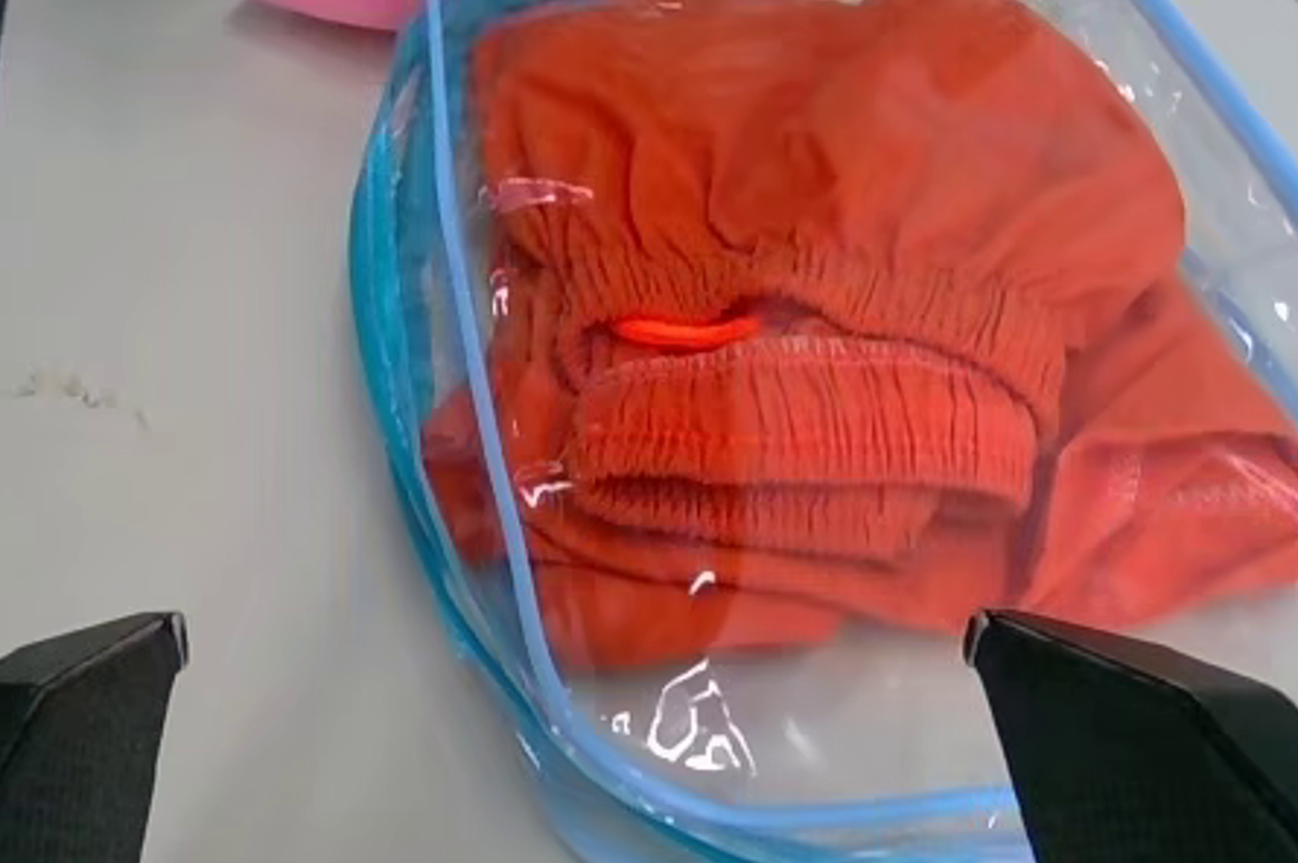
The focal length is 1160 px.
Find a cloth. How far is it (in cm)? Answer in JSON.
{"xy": [856, 345], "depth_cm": 22.3}
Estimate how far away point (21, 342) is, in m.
0.295
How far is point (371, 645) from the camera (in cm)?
23.5
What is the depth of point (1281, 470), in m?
0.227
